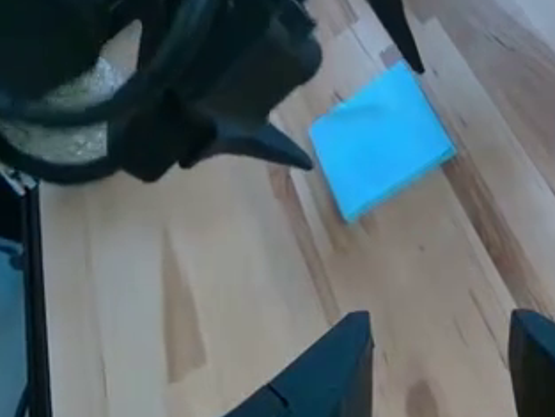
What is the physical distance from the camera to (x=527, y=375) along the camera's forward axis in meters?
0.086

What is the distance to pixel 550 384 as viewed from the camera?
7.7cm

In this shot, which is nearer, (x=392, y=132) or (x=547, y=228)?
(x=547, y=228)

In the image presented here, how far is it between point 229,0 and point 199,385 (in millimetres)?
234

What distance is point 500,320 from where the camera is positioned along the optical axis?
0.854ft

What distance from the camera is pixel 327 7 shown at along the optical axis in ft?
1.393

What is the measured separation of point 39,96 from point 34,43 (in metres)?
0.017

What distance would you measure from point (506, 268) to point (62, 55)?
20.7 centimetres

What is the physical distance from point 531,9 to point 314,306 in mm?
214

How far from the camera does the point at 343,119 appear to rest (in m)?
0.363

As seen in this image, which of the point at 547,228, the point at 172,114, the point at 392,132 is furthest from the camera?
the point at 392,132

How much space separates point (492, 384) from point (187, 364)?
7.52 inches

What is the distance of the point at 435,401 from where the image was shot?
264mm

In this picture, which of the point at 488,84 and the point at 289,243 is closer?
the point at 488,84

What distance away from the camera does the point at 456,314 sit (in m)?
0.275

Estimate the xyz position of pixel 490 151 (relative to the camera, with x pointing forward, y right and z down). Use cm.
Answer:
(30.0, 11.5, -3.1)

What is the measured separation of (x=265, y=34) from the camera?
197 mm

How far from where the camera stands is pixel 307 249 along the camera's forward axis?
0.346 metres

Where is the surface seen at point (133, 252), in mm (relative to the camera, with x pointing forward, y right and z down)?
(436, -99, 32)

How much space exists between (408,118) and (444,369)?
0.147 meters

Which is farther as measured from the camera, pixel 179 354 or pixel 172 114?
pixel 179 354

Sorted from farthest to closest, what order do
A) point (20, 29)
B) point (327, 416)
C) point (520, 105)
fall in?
point (520, 105)
point (20, 29)
point (327, 416)

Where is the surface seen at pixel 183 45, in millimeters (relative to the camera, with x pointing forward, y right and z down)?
(195, -28, -51)
